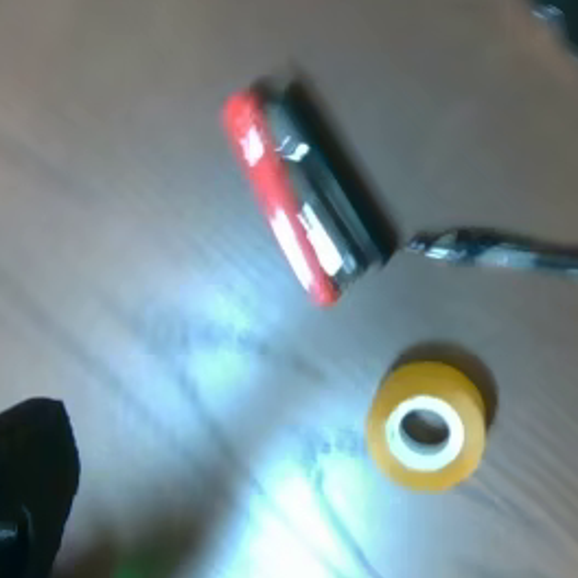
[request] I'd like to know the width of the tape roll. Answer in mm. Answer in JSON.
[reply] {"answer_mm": 55}
